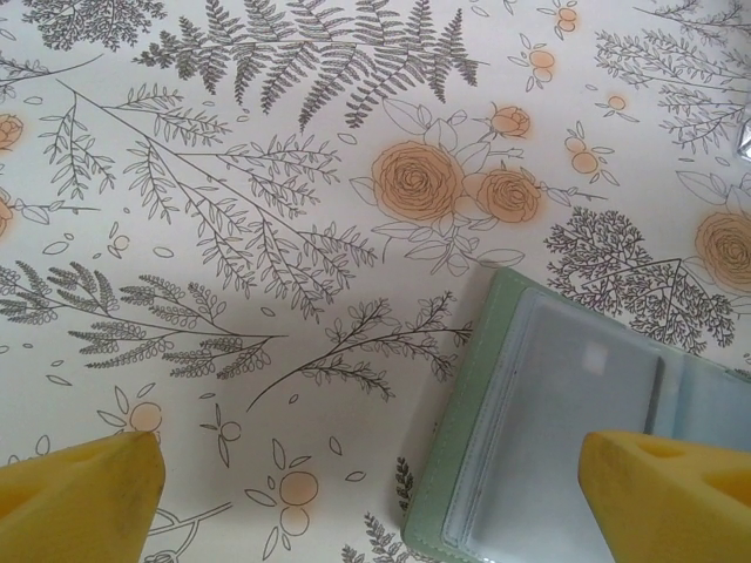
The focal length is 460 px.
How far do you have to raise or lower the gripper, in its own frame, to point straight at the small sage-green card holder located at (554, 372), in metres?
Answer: In the gripper's own frame, the vertical correction needed to align with the small sage-green card holder located at (554, 372) is 0.037 m down.
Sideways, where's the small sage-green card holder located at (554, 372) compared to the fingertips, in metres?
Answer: Close to 0.066 m right.
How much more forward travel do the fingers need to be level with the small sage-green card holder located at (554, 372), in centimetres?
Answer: The small sage-green card holder located at (554, 372): 7.4 cm.
